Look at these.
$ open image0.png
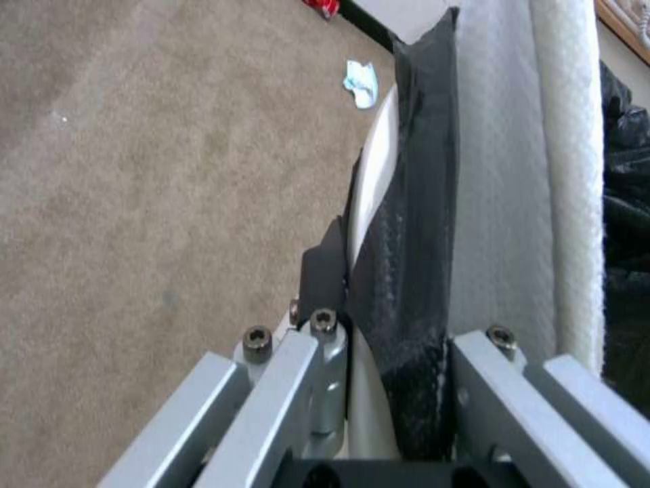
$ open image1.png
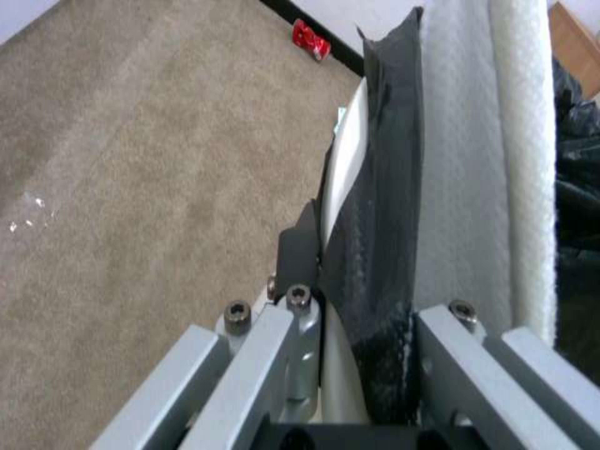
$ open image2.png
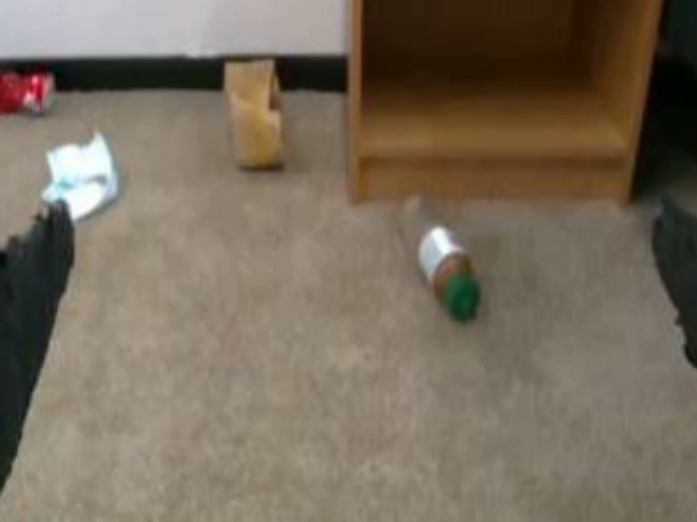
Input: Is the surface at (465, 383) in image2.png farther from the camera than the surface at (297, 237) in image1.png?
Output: yes
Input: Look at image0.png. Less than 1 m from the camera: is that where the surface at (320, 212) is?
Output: yes
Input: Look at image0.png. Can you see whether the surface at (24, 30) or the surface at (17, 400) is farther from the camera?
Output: the surface at (24, 30)
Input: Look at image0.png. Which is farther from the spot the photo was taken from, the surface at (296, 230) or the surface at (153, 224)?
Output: the surface at (296, 230)
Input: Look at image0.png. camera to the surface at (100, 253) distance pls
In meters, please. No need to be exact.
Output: ~0.47 m
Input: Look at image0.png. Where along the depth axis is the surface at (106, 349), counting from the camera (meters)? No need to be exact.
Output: ~0.43 m
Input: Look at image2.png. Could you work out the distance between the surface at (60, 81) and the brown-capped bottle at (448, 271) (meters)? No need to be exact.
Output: ~0.80 m
